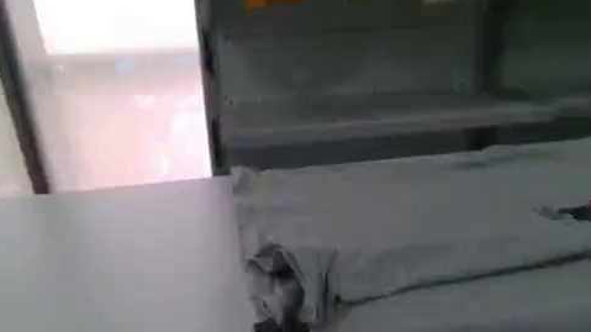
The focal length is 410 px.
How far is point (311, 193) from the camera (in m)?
0.402
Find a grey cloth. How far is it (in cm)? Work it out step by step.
Location: (360, 232)
Edges: (243, 250), (576, 221)
Span in pixels = √((576 - 243)² + (250 - 221)²) = 334 px
True span ≈ 26.1 cm
Depth = focal length · true span / span in pixels = 410 · 26.1 / 334 = 32.0 cm
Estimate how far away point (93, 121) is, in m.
1.520
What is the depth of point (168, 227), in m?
0.367
